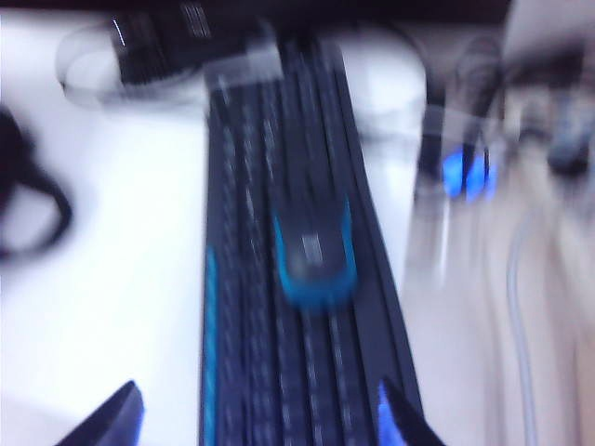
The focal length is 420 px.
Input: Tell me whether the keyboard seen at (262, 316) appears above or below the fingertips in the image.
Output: above
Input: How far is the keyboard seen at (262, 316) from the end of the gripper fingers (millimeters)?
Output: 218
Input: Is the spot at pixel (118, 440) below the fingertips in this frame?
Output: yes
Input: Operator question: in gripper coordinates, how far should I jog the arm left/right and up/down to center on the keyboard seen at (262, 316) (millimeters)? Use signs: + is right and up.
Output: -24, -140
